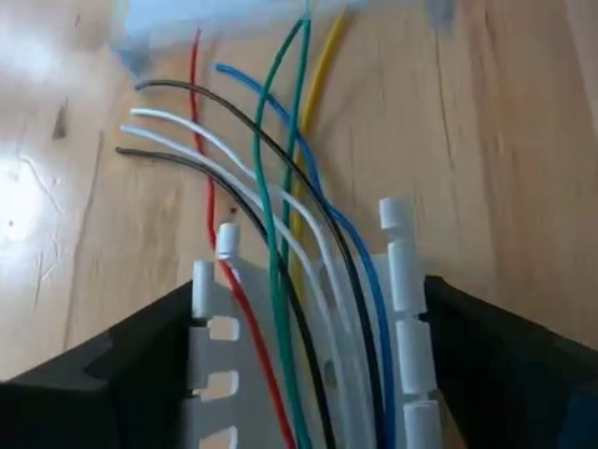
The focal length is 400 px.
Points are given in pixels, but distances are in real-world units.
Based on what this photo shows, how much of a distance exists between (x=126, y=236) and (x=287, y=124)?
7.7cm

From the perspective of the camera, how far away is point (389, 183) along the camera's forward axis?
0.136m

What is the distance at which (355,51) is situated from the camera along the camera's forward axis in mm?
155

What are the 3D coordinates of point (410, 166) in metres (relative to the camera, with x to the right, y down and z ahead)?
(0.037, -0.019, 0.136)

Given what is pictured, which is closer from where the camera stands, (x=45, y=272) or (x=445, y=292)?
(x=445, y=292)

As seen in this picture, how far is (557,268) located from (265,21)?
5.58 inches

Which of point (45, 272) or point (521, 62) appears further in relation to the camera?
point (45, 272)

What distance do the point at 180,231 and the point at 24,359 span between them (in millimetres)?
81

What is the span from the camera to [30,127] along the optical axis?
190mm

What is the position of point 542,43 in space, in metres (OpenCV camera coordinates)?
(0.081, -0.060, 0.139)

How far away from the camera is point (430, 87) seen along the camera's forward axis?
143mm

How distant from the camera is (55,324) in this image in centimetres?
15.2

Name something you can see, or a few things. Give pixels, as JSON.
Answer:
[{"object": "cables", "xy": [259, 162]}, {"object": "white slotted channel", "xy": [299, 362]}, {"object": "wires", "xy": [284, 250]}]

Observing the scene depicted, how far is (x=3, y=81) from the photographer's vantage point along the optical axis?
0.681ft

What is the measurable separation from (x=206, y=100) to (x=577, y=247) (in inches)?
5.48

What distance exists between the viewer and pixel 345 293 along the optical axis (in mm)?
121

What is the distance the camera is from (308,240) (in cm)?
13.5

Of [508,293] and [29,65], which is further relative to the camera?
[29,65]
